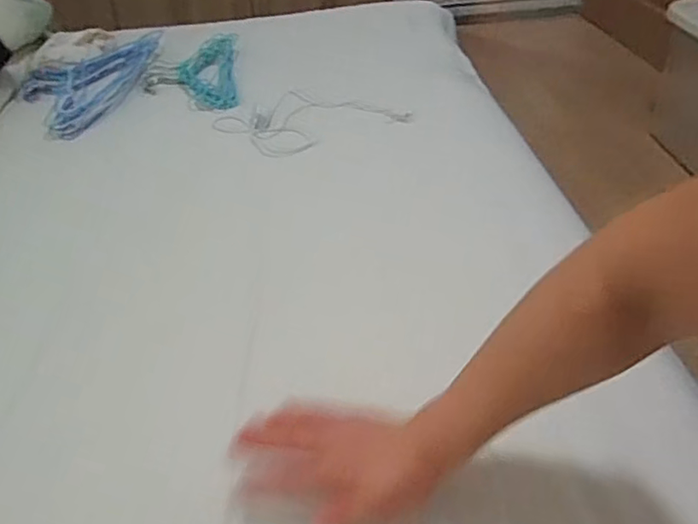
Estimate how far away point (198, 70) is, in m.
1.11
